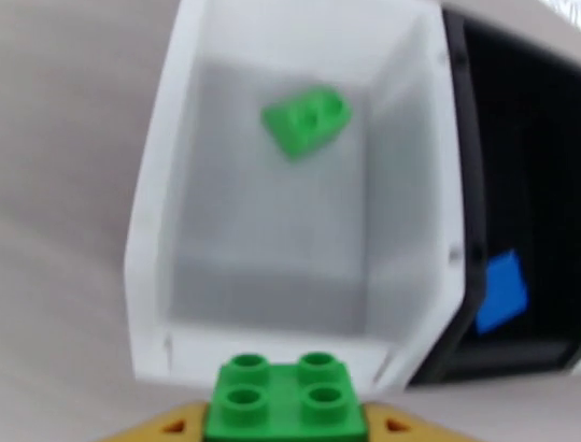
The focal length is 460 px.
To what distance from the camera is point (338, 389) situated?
0.263ft

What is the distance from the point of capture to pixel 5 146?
206mm

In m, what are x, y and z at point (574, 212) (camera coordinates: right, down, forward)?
(0.171, -0.004, 0.229)

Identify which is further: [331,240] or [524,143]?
[524,143]

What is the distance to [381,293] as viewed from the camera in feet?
0.70

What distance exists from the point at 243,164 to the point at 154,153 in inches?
3.50

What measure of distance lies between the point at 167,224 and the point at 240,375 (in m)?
0.08

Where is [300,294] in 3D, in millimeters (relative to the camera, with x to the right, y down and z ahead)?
(5, 36, 224)

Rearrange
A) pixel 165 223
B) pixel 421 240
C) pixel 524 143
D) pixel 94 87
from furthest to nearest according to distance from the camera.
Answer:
pixel 524 143 > pixel 94 87 > pixel 421 240 > pixel 165 223

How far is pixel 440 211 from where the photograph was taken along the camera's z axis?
168mm

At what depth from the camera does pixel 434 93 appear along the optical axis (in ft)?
0.60

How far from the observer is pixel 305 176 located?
9.41 inches

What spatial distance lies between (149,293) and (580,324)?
8.95 inches

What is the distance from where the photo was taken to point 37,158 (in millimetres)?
210

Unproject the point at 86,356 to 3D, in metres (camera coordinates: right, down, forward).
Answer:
(-0.098, 0.067, 0.194)

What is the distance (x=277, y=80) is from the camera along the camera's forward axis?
0.25 m

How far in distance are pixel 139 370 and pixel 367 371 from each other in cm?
9.7

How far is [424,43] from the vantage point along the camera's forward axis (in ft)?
0.63

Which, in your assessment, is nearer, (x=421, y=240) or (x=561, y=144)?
(x=421, y=240)

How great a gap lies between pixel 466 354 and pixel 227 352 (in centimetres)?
10.6

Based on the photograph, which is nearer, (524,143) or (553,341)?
(553,341)

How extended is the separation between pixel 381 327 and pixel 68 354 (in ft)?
0.50

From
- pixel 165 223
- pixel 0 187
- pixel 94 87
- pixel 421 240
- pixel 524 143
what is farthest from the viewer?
pixel 524 143
